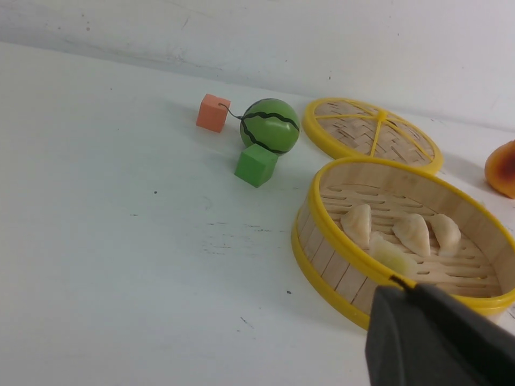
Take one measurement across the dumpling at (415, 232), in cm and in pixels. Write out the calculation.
True span ≈ 4.3 cm
Edge pixels: (402, 218), (430, 249)
Span in the image = √((430 - 402)² + (249 - 218)²) = 42 px
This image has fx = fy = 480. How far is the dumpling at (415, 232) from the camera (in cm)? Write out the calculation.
Depth = focal length · true span / span in the image = 480 · 4.3 / 42 = 49.1 cm
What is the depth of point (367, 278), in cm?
41.9
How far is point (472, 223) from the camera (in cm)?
54.4
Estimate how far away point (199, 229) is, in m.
0.498
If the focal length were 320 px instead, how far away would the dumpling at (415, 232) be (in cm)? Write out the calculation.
Depth = focal length · true span / span in the image = 320 · 4.3 / 42 = 32.8 cm
